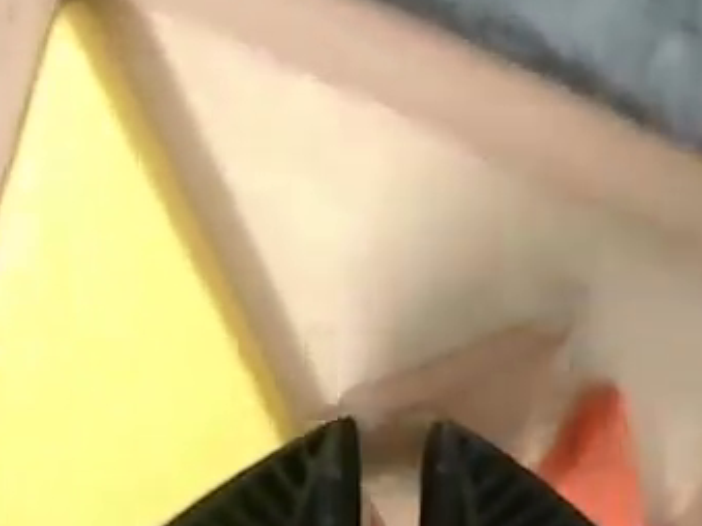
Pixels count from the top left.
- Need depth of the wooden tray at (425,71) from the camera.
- approximately 4.2 in
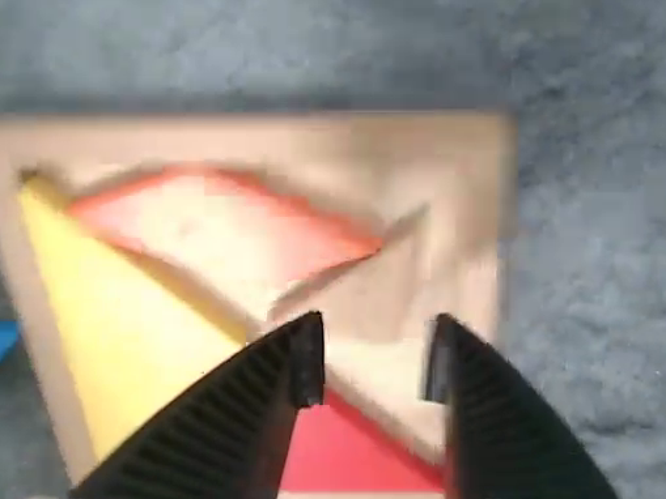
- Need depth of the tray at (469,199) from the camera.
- approximately 5.3 in
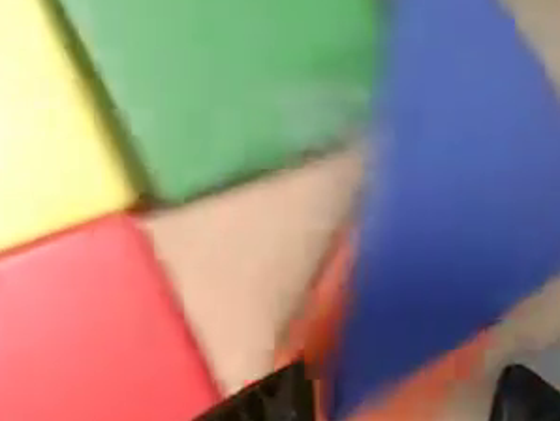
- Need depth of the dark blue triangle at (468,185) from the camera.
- approximately 3.8 in
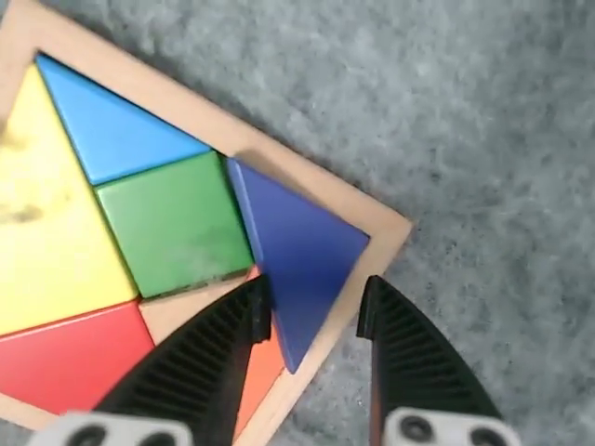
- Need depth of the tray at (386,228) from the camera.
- approximately 4.9 in
